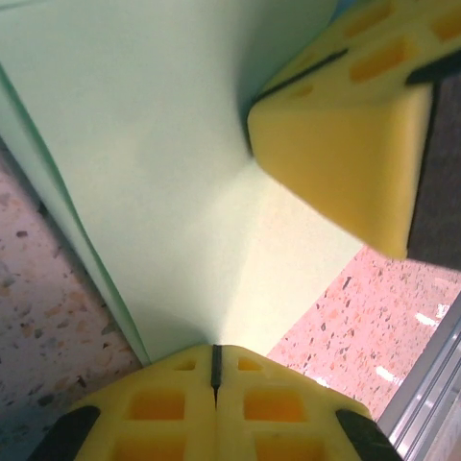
gripper translation to the pale mint-green paper sheet at column 133, row 90 = 15 mm left, 65 mm up and 2 mm forward
